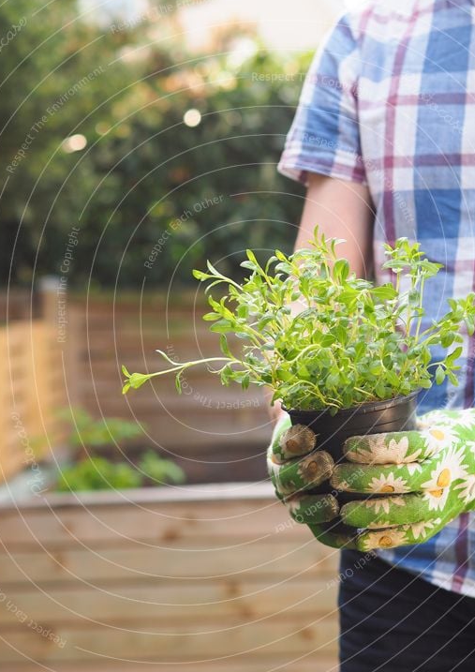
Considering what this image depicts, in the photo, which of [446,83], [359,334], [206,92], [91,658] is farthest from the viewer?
[206,92]

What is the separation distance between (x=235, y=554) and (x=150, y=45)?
87.6 inches

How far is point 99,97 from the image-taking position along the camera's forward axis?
11.5 feet

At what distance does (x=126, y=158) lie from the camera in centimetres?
383

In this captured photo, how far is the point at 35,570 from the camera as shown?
2405 millimetres

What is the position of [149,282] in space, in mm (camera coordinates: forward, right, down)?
(4019, -390, -237)

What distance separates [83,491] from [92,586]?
17.1 inches

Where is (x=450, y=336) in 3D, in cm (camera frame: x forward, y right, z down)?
(94, 22, 0)

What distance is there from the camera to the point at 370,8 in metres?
1.31

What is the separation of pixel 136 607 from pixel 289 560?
1.38 ft

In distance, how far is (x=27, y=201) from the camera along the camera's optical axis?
3435 mm

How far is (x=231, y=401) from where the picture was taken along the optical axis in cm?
347

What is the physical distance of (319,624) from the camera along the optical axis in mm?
2406

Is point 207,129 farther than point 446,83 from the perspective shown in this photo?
Yes

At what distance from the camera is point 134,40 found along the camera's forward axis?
12.5ft

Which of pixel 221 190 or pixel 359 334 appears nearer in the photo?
pixel 359 334

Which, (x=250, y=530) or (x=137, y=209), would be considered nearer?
(x=250, y=530)

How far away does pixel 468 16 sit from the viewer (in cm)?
125

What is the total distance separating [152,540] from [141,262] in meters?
1.77

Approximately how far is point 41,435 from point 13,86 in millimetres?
1250

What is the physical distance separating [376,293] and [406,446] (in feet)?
0.58

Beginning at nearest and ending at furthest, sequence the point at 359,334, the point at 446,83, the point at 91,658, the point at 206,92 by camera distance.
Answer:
the point at 359,334
the point at 446,83
the point at 91,658
the point at 206,92

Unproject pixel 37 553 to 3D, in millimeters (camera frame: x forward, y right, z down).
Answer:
(2422, -532, 579)
